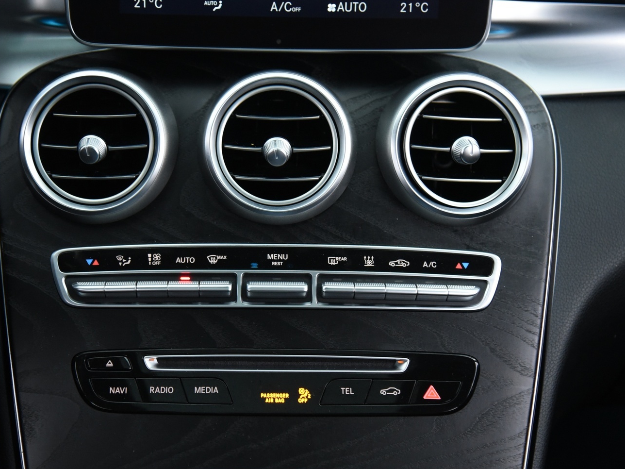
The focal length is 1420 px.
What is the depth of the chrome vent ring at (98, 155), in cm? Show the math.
Edge pixels: (19, 145), (177, 145)
Physical span ≈ 8.3 cm
Span in pixels = 177 - 19 = 158 px
Distance from the camera = focal length * physical span / span in pixels = 1420 * 8.3 / 158 = 74.6 cm
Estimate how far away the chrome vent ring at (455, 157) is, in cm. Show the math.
Edge pixels: (377, 147), (532, 147)
Physical span ≈ 8.2 cm
Span in pixels = 532 - 377 = 155 px
Distance from the camera = focal length * physical span / span in pixels = 1420 * 8.2 / 155 = 75.1 cm
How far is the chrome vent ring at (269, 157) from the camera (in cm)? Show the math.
Edge pixels: (202, 147), (354, 147)
Physical span ≈ 8.0 cm
Span in pixels = 354 - 202 = 152 px
Distance from the camera = focal length * physical span / span in pixels = 1420 * 8.0 / 152 = 74.7 cm
